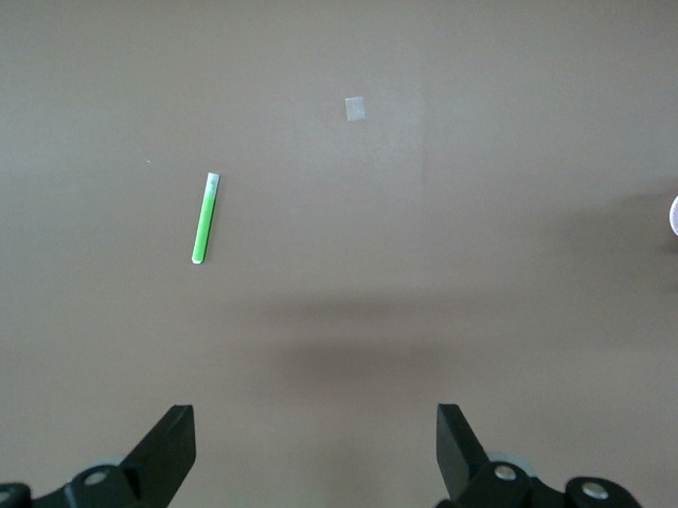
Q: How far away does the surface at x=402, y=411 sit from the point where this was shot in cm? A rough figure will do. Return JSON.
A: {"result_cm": 60}
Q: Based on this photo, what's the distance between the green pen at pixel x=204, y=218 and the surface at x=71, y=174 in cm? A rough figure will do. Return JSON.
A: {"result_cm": 21}
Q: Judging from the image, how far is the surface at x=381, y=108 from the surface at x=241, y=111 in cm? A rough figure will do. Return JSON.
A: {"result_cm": 19}
